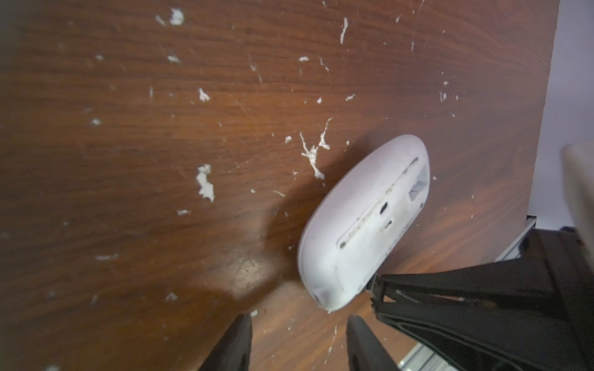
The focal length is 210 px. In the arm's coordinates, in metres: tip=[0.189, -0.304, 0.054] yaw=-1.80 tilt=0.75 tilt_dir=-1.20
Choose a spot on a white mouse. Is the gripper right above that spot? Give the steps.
White mouse: pixel (359, 222)
Spot straight below the gripper: (267, 289)
Error right in the picture ~ 0.034 m
Error up in the picture ~ 0.037 m
Picture right, in the arm's axes = (cos(yaw), sin(yaw)) = (cos(-1.80), sin(-1.80)) = (-0.227, -0.974)
Picture up, in the arm's axes = (-sin(yaw), cos(yaw)) = (0.974, -0.227)
Move = error right * picture right + error up * picture up = 0.034 * (-0.227, -0.974) + 0.037 * (0.974, -0.227) = (0.028, -0.042) m
New position = tip + move = (0.189, -0.304) + (0.028, -0.042) = (0.217, -0.346) m
Distance to move = sqrt(0.028**2 + (-0.042)**2) = 0.050 m
Lined up (within 0.02 m)? 0.050 >= 0.02, so no
